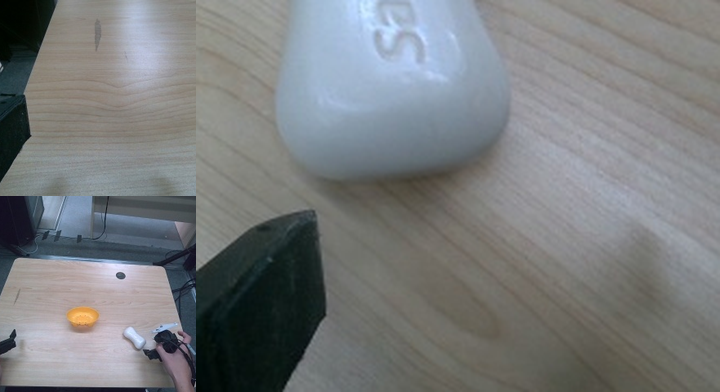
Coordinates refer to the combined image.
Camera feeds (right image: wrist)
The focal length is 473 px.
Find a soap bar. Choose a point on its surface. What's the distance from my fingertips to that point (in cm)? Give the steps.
Where the fingertips would meet: at (524, 234), depth ≈ 11.2 cm
Soap bar: at (391, 68), depth ≈ 9.1 cm
Ahead = object depth - fingertip depth = 9.1 - 11.2 = -2.1 cm
Right of the fingertips ≈ -2.7 cm
Down from the fingertips ≈ -3.4 cm
Total distance = √(ahead² + right² + down²) = √((-2.1)² + (-2.7)² + (-3.4)²) = 4.8 cm
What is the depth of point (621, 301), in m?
0.118
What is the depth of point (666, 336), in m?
0.117
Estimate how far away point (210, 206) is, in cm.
12.0
